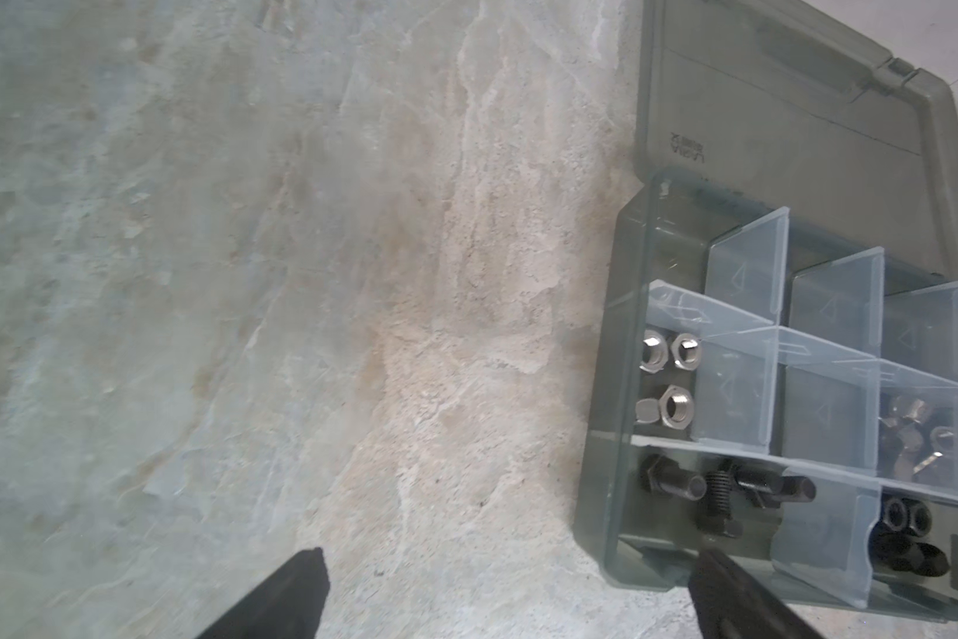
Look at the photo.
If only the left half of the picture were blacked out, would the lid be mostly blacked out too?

no

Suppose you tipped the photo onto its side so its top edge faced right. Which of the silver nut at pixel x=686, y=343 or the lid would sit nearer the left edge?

the silver nut

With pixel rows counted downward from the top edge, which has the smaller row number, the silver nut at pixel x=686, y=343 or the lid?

the lid

